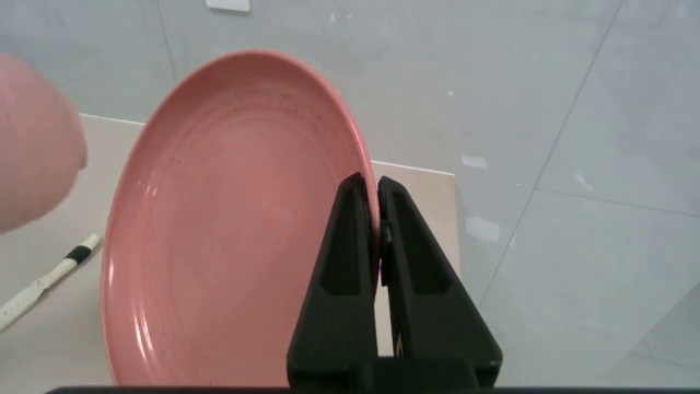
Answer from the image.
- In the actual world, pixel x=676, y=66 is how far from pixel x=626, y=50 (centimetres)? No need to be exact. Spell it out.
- eight centimetres
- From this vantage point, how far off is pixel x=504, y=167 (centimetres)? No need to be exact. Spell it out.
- seventy centimetres
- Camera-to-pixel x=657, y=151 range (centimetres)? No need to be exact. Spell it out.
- sixty-one centimetres
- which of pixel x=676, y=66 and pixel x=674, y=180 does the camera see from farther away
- pixel x=674, y=180
